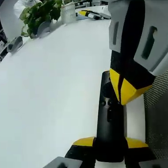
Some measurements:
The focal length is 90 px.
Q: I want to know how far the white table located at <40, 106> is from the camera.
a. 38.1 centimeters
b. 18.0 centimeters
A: b. 18.0 centimeters
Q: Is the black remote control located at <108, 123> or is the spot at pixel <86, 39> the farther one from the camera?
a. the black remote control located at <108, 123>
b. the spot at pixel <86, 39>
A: b. the spot at pixel <86, 39>
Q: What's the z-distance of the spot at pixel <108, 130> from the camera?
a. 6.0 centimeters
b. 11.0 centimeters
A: b. 11.0 centimeters
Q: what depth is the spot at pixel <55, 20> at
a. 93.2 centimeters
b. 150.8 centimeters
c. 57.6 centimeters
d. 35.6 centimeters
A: c. 57.6 centimeters
